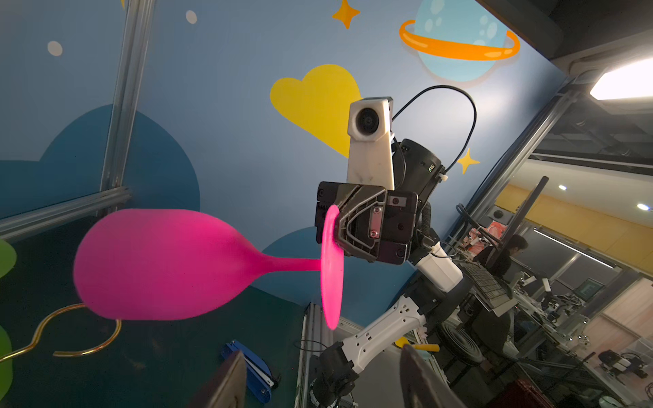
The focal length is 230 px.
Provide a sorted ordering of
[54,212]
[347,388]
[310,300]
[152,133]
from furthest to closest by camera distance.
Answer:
[310,300]
[152,133]
[54,212]
[347,388]

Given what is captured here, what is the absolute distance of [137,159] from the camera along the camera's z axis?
2.215 feet

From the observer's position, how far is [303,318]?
0.780 meters

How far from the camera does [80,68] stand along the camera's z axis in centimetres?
48.8

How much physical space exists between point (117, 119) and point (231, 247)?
71.3 centimetres

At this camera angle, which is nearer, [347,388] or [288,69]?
[347,388]

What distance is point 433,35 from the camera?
57.1cm

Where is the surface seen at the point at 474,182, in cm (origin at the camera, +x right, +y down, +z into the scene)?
(46.8, -12.6, 69.9)

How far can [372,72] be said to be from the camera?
0.598 meters

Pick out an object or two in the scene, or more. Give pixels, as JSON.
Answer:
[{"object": "matte pink wine glass", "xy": [159, 264]}]

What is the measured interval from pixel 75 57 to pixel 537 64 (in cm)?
106.7

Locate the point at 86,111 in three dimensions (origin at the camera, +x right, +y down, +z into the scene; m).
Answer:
(-0.549, -0.255, 0.539)

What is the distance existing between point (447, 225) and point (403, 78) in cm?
43.6

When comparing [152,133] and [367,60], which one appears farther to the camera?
[152,133]

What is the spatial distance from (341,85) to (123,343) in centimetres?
73.8

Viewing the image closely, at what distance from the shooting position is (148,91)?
2.007 feet

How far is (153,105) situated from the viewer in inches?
24.59

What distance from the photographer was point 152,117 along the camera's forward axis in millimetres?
635
